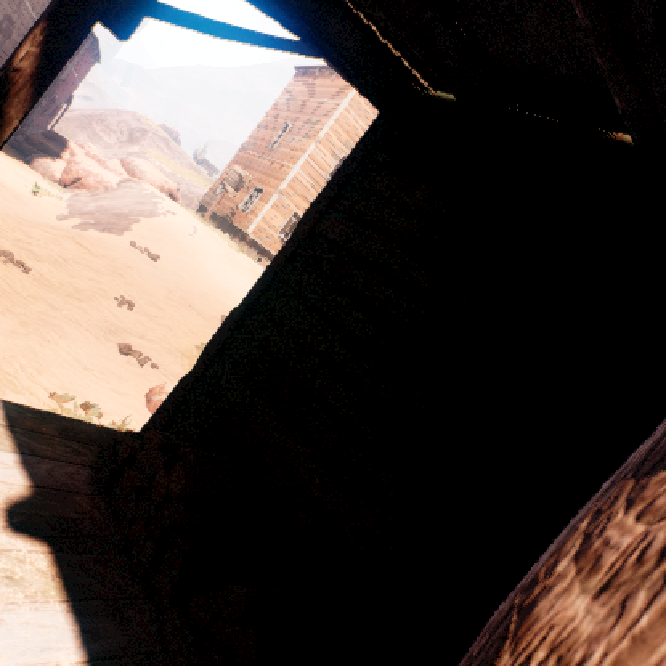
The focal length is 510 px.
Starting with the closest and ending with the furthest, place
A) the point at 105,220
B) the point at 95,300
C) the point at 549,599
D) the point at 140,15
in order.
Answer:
the point at 549,599
the point at 140,15
the point at 95,300
the point at 105,220

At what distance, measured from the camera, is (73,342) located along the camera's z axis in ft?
25.2

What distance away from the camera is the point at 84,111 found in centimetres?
6160

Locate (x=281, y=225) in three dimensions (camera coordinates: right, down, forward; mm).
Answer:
(-2589, -5549, 26408)

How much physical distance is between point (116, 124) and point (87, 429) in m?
62.9

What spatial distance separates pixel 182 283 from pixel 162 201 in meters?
6.91

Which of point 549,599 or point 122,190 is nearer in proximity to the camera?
point 549,599

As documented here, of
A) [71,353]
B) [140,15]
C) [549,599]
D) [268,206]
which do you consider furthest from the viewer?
[268,206]

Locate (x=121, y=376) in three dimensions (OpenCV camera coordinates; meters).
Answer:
(-3.10, 0.62, 7.73)

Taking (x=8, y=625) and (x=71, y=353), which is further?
(x=71, y=353)

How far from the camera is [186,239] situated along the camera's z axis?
17.1 meters

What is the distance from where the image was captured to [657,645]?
0.40 meters

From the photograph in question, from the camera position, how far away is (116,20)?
101 inches

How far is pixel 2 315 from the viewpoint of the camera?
6.88m

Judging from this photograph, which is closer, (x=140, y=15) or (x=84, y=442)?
(x=140, y=15)

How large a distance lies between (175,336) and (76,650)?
9.27 m

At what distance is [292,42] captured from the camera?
3.14 metres

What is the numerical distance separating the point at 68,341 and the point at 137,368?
118 centimetres

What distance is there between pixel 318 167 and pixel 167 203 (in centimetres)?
922

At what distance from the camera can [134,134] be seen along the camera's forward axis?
191ft

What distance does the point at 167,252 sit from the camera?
1524 centimetres

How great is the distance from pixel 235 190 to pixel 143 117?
144ft

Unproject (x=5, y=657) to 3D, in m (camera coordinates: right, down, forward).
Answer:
(-1.05, 1.04, 1.72)
